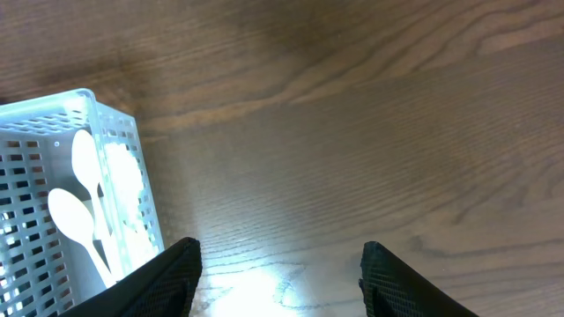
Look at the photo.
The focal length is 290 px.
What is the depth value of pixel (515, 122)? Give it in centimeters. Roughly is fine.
Approximately 32cm.
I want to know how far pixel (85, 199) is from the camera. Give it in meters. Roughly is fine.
It's roughly 0.31m from the lens.
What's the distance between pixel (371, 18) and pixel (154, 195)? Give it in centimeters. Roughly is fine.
They're about 31cm apart.
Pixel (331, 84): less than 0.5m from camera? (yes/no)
Yes
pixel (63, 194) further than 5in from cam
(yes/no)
Yes
